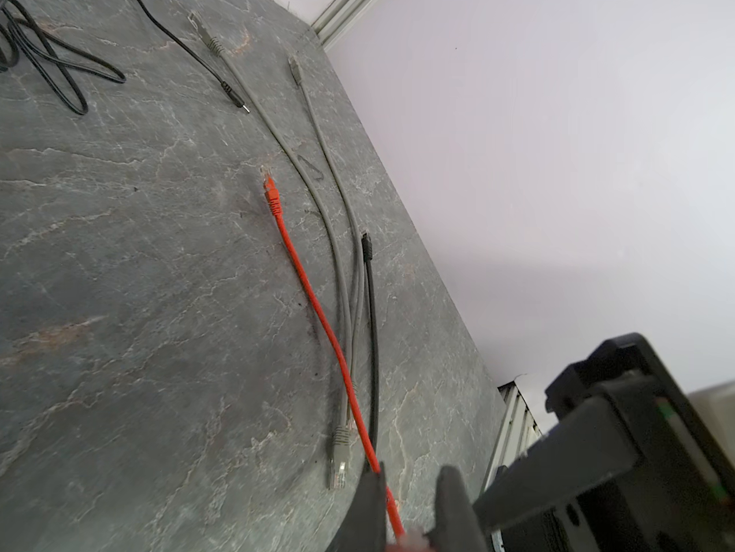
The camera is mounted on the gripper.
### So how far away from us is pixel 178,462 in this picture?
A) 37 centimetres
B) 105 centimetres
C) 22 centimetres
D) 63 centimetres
C

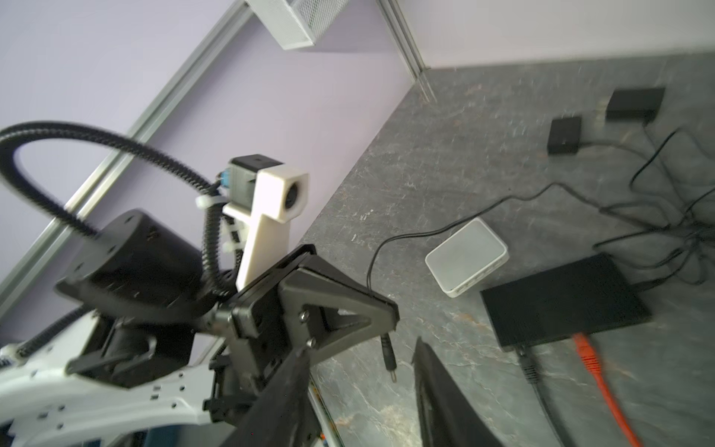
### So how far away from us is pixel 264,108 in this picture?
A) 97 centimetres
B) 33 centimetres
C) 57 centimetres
C

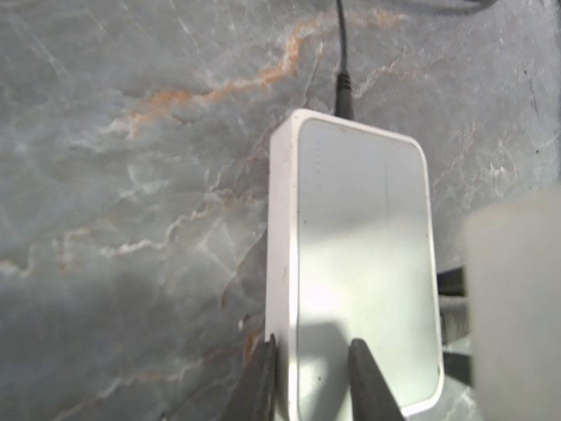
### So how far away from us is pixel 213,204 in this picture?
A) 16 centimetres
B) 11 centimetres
B

